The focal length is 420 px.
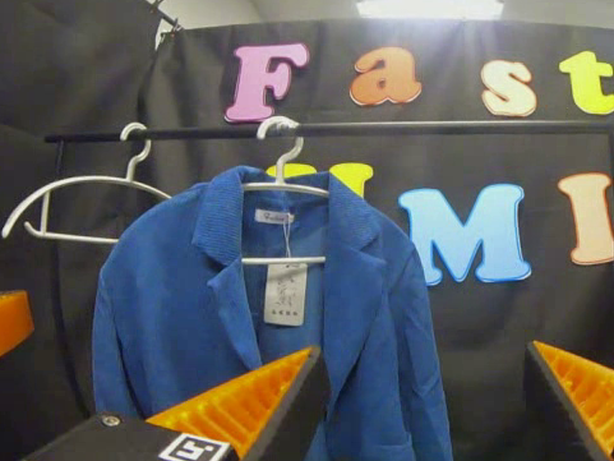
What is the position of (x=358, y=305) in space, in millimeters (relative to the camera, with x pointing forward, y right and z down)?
(478, 56, 102)

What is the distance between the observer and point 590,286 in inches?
35.28

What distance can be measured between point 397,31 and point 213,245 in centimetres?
115.7

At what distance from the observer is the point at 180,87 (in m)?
1.335

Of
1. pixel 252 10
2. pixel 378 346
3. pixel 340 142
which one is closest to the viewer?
pixel 378 346

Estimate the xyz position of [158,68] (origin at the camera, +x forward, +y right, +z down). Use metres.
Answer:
(1.357, -0.593, -0.634)

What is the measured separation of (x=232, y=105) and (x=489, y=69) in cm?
84.2

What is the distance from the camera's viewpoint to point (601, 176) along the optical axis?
0.908m

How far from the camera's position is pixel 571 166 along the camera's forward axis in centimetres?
94.9

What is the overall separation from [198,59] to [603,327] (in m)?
1.631

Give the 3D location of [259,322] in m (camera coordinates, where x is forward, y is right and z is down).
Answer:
(0.511, -0.065, 0.132)

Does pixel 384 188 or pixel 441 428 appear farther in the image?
pixel 384 188

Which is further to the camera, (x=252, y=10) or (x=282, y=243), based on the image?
(x=252, y=10)

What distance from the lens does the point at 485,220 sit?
39.84 inches

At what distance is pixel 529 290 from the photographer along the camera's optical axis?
95.1 cm

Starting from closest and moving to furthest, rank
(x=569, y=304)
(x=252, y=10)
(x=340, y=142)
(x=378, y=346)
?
(x=378, y=346) → (x=569, y=304) → (x=340, y=142) → (x=252, y=10)

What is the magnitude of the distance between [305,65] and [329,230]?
3.154 ft

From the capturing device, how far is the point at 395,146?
1.128 meters

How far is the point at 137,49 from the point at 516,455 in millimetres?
1895

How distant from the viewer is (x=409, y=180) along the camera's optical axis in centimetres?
109.9

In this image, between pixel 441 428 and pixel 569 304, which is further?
pixel 569 304

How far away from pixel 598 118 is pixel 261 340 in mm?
1152

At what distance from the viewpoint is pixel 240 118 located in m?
1.263
